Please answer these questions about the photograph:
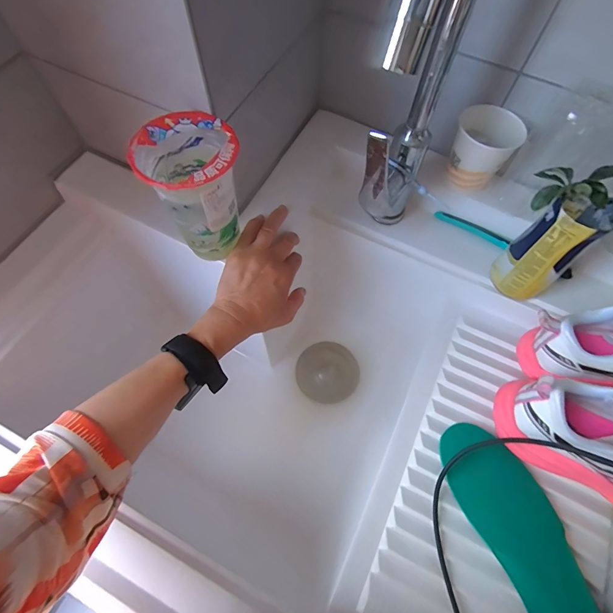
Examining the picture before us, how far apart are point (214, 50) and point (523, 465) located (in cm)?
51.4

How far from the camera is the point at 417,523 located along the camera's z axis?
0.373 meters

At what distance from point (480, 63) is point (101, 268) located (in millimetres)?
521

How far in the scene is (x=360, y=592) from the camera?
0.349m

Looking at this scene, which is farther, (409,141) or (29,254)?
(29,254)

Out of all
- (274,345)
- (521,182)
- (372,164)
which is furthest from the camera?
(274,345)

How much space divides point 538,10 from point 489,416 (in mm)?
420

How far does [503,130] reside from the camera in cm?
43.9

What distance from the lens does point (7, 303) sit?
43.4 cm

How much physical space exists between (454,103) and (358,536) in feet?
1.675

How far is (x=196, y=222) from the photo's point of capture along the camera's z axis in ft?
1.166

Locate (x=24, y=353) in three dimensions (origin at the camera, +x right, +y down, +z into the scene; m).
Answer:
(-0.334, 0.056, 0.434)

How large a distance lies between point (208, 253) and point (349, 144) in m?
0.260

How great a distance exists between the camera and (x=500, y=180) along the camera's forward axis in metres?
0.463

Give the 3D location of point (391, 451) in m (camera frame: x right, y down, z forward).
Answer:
(0.098, 0.166, 0.414)

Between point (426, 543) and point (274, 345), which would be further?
point (274, 345)

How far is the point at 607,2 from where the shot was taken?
360 mm

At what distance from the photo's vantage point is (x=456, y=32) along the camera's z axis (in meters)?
0.315

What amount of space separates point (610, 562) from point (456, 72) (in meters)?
0.558

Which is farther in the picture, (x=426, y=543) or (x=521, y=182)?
(x=521, y=182)

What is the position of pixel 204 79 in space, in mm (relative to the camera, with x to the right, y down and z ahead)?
(-87, -194, 316)

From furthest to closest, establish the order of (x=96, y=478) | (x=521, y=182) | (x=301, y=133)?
(x=301, y=133)
(x=521, y=182)
(x=96, y=478)

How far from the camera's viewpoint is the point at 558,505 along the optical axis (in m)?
0.386
